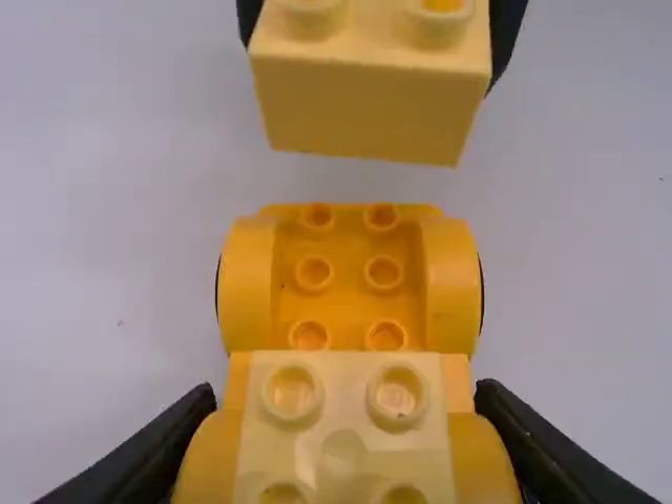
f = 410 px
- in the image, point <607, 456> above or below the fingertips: below
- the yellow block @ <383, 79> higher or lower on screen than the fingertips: higher
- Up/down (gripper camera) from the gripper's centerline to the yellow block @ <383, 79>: up
